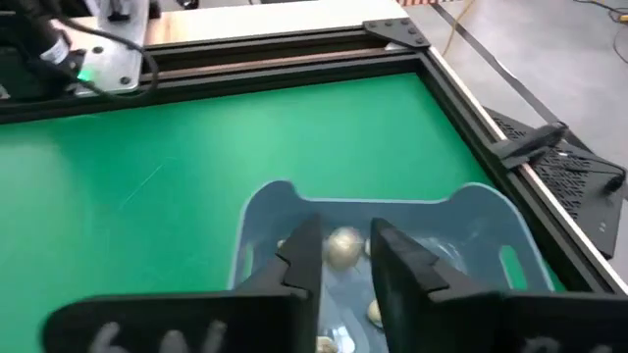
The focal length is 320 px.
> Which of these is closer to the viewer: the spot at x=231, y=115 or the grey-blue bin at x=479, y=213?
the grey-blue bin at x=479, y=213
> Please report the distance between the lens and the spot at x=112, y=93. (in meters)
about 0.283 m
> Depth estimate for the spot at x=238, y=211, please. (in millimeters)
about 247 mm
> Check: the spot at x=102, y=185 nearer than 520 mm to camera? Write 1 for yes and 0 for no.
1
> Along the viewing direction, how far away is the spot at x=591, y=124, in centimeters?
about 154.9 cm
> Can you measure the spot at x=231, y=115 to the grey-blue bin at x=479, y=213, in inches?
about 8.9 in
